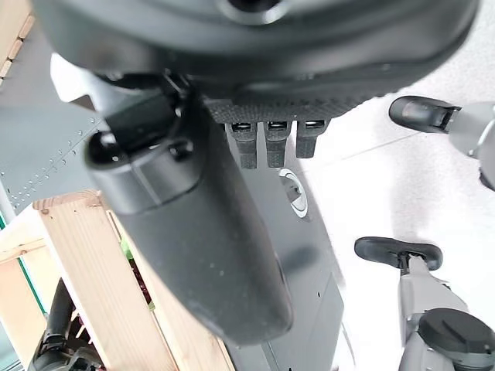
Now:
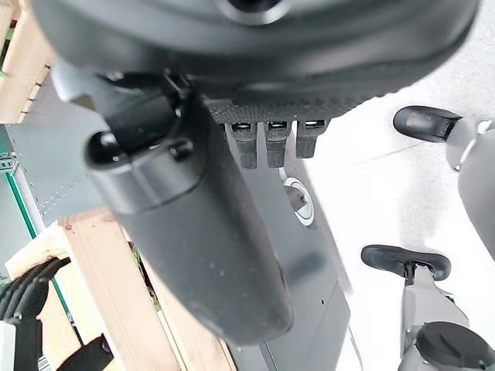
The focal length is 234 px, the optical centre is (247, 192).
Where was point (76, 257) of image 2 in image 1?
[54, 246]
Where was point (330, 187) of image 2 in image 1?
[325, 179]
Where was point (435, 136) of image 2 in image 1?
[431, 126]
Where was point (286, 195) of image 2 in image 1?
[282, 186]
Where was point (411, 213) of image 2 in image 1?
[405, 204]
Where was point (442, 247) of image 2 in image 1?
[434, 238]
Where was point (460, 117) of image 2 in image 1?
[456, 107]
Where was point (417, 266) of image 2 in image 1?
[410, 256]
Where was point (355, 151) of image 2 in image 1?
[350, 141]
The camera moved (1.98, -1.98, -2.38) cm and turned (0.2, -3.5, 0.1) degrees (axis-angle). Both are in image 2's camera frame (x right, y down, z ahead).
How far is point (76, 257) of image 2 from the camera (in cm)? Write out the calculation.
In image 1: (54, 246)
Lens distortion: small
Without the rotation = (54, 246) rotated by (-0.2, 3.5, -0.1) degrees = (77, 245)
Parallax in y = 245 - 257 = -12 px
Pixels from centre = 245 - 192 = 53 px
Depth = (focal length * move down - pixels from centre * move ahead) / parallax = (234 * (-1.98) - 53 * (-2.38)) / (-12) = (-463.32 - (-126.14)) / (-12) = -337.18 / (-12) = 28.1 cm
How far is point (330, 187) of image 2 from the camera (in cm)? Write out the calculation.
In image 1: (325, 179)
Lens distortion: small
Without the rotation = (325, 179) rotated by (-0.2, 3.5, -0.1) degrees = (341, 179)
Parallax in x = 341 - 330 = 11 px
Pixels from centre = 341 - 247 = 94 px
Depth = (focal length * move right - pixels from centre * move ahead) / parallax = (234 * 1.98 - 94 * (-2.38)) / 11 = (463.32 - (-223.72)) / 11 = 687.04 / 11 = 62.5 cm
